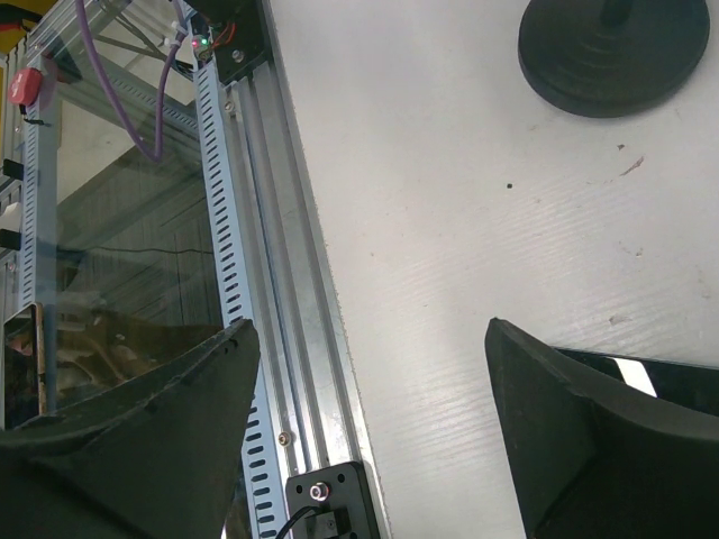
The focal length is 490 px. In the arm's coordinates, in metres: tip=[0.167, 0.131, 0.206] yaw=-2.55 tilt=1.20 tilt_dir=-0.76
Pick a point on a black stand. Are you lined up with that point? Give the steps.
Black stand: at (609, 51)
Where the gripper would land if it went straight down: (525, 369)
Gap right in the image ≈ 0.076 m
Gap up in the image ≈ 0.199 m
Image right, in the arm's axes = (cos(yaw), sin(yaw)) = (cos(-2.55), sin(-2.55)) = (-0.830, -0.558)
Image up, in the arm's axes = (-sin(yaw), cos(yaw)) = (0.558, -0.830)
Move = gap right × image right + gap up × image up = 0.076 × (-0.830, -0.558) + 0.199 × (0.558, -0.830) = (0.048, -0.208) m
Target = tip + move = (0.167, 0.131) + (0.048, -0.208) = (0.215, -0.077) m
Length of the move = √(0.048² + (-0.208)²) = 0.213 m
Lined up (within 0.02 m)? 0.213 ≥ 0.02, so no
